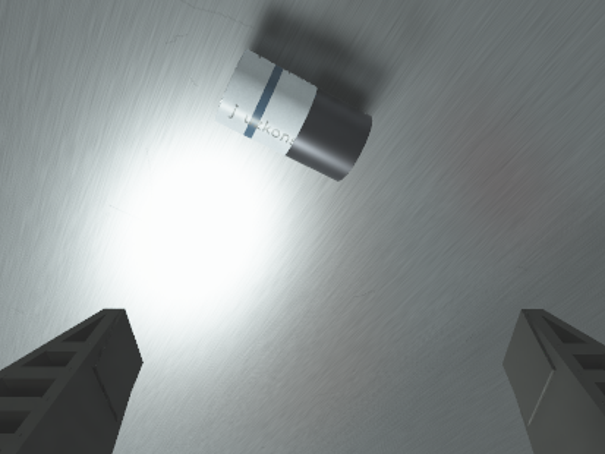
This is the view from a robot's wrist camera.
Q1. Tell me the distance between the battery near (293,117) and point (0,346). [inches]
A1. I'd say 11.6 in.

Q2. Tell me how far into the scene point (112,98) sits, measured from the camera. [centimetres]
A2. Looks like 21.6 cm.

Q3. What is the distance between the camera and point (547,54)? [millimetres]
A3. Its depth is about 191 mm.

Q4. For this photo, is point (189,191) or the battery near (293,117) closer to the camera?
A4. The battery near (293,117) is closer to the camera.

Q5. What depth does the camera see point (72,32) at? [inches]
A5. 7.9 in or so.

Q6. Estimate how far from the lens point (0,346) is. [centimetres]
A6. That's 33.1 cm.

